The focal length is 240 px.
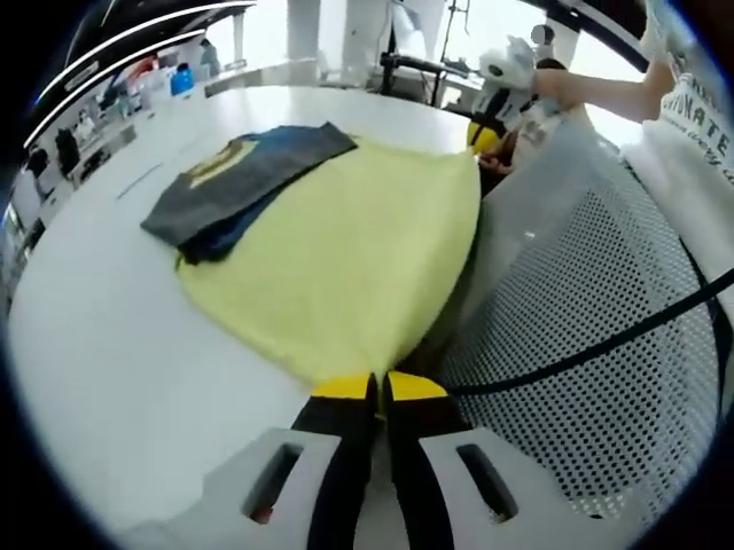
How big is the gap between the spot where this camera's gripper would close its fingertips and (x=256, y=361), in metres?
0.095

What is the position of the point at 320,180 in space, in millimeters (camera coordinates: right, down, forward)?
(-70, -111, 281)

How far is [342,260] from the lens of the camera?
21.1 centimetres

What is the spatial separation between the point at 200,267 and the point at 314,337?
0.138m

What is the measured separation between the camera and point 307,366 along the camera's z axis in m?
0.154

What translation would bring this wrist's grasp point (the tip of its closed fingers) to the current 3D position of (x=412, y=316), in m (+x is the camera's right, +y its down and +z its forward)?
(0.023, -0.023, 0.015)

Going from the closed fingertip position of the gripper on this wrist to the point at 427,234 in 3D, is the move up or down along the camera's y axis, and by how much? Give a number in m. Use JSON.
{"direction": "up", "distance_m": 0.079}

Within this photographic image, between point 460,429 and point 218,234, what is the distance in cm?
25.5

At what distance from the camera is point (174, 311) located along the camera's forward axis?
6.72 inches

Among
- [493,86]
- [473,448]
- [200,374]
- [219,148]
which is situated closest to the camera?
[473,448]

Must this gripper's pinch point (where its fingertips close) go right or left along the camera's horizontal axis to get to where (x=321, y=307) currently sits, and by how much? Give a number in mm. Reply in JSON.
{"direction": "left", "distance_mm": 40}

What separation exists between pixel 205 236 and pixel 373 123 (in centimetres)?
38.7

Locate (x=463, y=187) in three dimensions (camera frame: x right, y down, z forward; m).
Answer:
(0.082, -0.078, 0.211)

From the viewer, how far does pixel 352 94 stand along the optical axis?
0.602 metres

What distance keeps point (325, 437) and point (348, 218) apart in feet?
0.696

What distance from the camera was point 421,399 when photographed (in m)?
0.084

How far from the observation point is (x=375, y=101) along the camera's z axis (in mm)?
560

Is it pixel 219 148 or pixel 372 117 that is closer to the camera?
pixel 219 148

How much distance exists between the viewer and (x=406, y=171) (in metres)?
0.310

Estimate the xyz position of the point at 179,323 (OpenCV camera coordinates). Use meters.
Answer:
(-0.183, 0.050, 0.165)

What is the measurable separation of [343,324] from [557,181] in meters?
0.201

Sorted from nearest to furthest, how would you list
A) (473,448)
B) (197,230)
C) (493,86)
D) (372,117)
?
(473,448), (197,230), (493,86), (372,117)

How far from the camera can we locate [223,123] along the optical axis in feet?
1.423

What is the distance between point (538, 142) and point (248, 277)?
1.098 meters

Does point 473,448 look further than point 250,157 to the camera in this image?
No

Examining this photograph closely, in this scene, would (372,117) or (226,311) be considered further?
(372,117)

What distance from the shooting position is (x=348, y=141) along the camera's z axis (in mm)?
346
